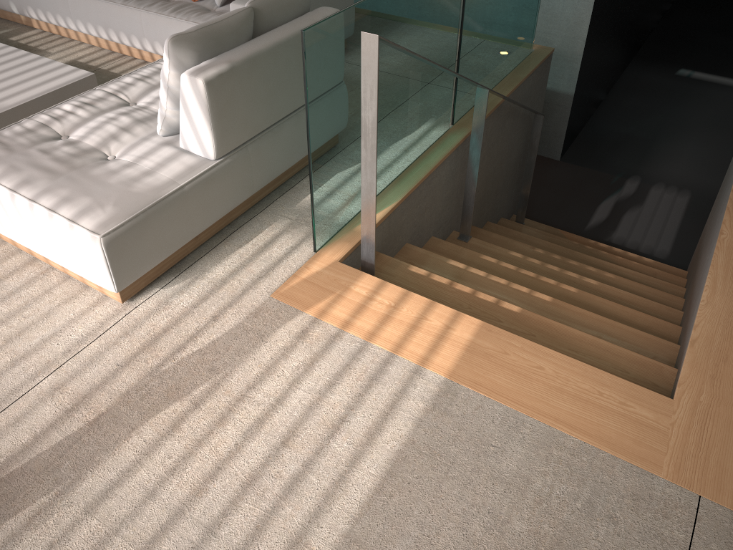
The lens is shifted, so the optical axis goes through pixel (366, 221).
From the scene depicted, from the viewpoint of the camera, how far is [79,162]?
2574mm

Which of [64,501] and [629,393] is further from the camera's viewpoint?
[629,393]

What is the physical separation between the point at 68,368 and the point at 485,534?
1496 millimetres

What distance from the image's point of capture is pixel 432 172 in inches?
131

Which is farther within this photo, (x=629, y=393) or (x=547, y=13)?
(x=547, y=13)

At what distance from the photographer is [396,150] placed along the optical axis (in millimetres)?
3121

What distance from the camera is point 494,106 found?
389cm

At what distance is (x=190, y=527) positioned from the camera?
69.6 inches

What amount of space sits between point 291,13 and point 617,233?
3600 mm

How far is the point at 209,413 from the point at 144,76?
1.88 m

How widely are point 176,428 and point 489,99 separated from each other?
2.77 meters

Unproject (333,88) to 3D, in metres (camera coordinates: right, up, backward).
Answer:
(-0.13, 0.51, -2.44)

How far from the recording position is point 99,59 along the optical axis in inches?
175

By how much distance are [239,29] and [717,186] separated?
198 inches

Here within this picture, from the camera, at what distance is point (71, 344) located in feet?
7.58

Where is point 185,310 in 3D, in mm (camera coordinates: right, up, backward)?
(-704, -343, -2454)

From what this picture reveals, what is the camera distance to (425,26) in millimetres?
2954

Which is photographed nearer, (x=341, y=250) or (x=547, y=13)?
(x=341, y=250)

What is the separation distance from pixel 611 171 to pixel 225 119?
4615 millimetres

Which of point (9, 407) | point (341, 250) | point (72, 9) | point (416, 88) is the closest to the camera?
point (9, 407)

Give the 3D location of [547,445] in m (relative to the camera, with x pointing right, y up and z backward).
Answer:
(0.57, -0.70, -1.98)

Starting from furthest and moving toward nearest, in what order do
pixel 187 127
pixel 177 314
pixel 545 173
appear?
pixel 545 173 > pixel 187 127 > pixel 177 314

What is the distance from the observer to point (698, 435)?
2017mm
